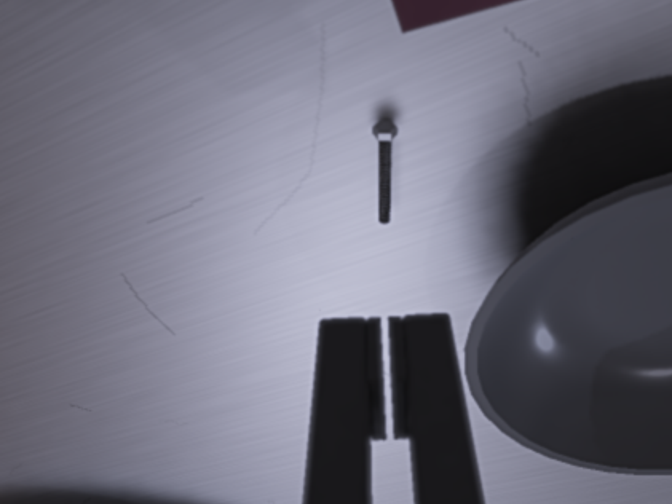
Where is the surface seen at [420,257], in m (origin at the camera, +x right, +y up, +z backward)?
(0.021, -0.001, -0.177)

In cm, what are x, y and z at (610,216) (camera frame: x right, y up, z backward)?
(5.1, 0.7, -12.9)

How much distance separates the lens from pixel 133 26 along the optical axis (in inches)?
5.52

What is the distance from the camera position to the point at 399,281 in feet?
0.603

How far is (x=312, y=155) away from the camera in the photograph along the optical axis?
0.158 meters

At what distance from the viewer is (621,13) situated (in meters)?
0.128

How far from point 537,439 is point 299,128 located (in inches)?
4.05

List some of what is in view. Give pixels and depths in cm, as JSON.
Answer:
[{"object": "bolt", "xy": [385, 142], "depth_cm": 14.9}]

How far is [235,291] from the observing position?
0.192 meters

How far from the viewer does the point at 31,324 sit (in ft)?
0.689

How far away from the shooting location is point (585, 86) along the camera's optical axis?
139mm

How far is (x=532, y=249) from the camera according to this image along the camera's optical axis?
0.137 m
